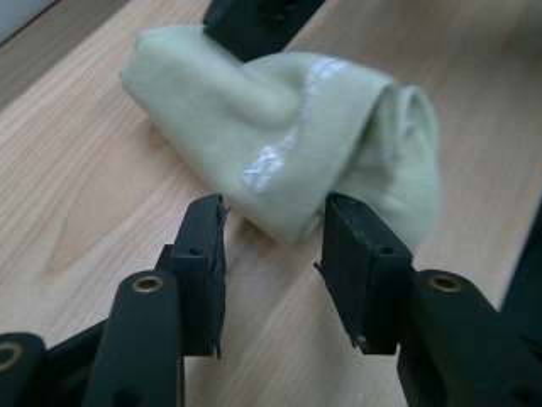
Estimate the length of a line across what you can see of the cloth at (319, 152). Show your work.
Real size ≈ 9.6 cm
Endpoints: (145, 112), (439, 180)
Size in the image = sqrt((439 - 145)^2 + (180 - 112)^2) = 302 px
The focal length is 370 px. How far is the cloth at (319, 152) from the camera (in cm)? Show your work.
Distance = focal length * real size / size in the image = 370 * 9.6 / 302 = 11.8 cm
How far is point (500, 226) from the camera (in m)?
0.13
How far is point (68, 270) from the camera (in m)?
0.12
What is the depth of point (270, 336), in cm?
11.6
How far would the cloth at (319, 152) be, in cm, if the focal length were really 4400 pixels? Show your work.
Distance = focal length * real size / size in the image = 4400 * 9.6 / 302 = 139.9 cm
